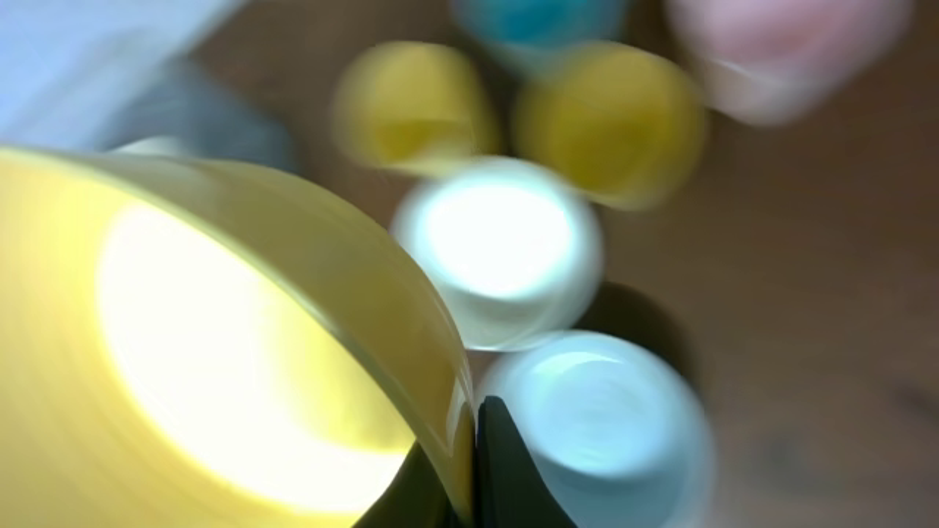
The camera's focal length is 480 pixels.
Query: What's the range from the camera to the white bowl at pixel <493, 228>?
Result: That's 13.6 inches.
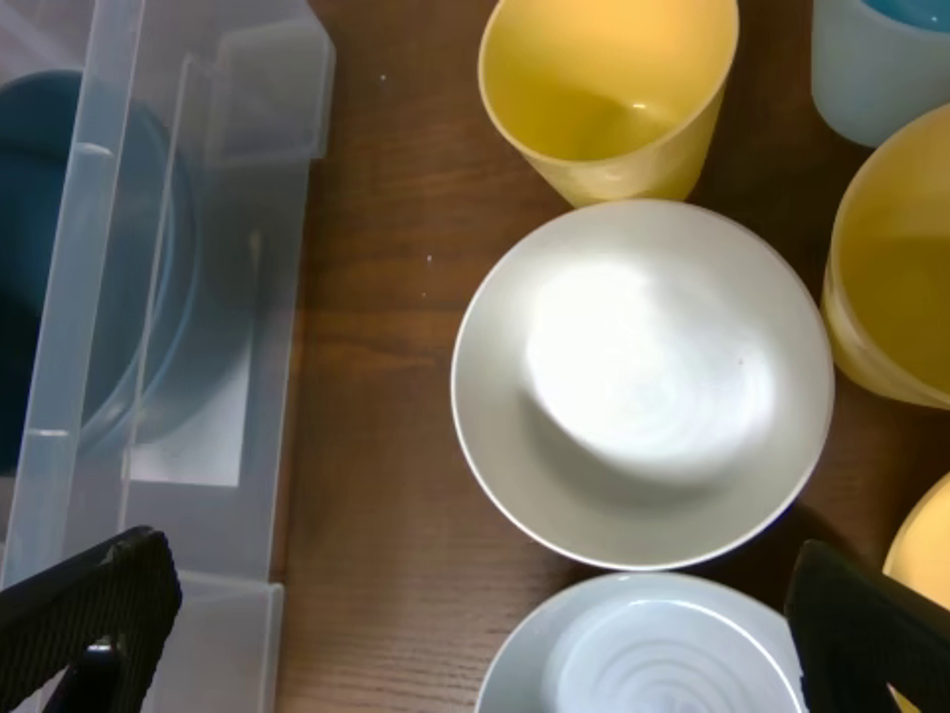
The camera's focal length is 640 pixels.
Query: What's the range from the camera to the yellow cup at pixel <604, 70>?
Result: That's 9.6 inches.
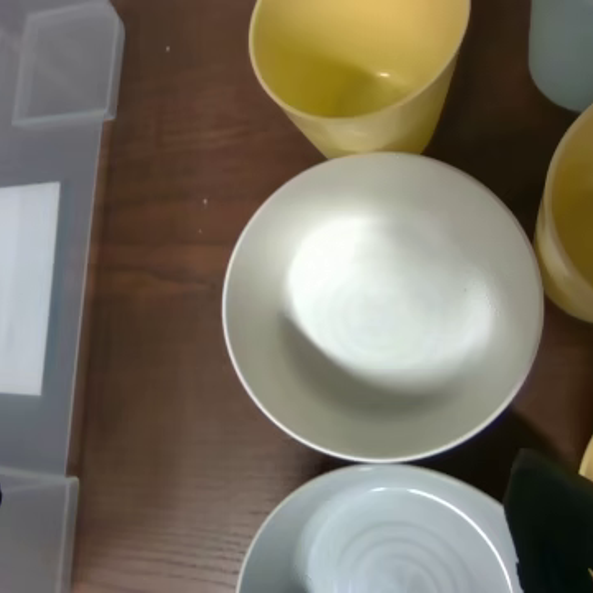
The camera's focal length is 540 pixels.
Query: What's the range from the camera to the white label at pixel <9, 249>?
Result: That's 12.6 inches.
